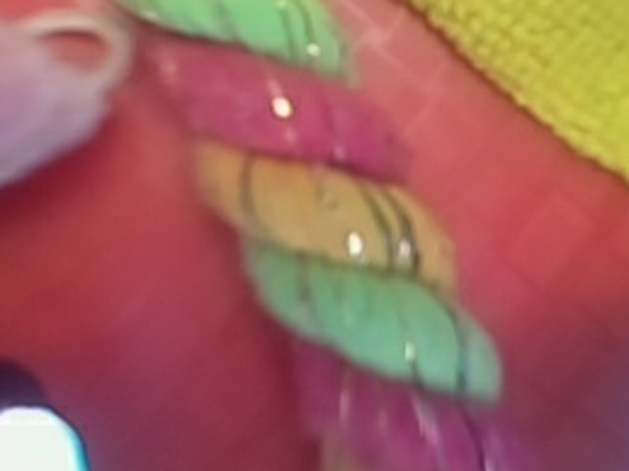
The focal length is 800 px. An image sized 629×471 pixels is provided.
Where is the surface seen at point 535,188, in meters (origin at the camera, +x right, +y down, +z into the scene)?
(0.023, -0.005, 0.083)

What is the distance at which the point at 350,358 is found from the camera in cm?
7.0

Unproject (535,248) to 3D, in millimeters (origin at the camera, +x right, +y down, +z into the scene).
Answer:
(23, 2, 84)

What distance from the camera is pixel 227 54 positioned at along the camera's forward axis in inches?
2.69

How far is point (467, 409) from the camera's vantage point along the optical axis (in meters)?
0.07

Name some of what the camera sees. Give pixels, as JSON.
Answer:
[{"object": "rope", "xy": [268, 139]}]

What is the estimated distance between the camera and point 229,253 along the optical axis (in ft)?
0.26

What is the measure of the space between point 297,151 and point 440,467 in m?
0.03

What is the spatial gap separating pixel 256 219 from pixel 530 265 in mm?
31

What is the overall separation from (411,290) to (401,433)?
0.040 feet

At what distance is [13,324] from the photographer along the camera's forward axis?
3.11 inches

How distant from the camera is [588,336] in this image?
0.09 m

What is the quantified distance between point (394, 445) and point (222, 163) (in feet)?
0.09

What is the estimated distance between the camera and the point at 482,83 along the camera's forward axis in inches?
3.18

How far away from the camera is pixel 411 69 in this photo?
8.0 cm
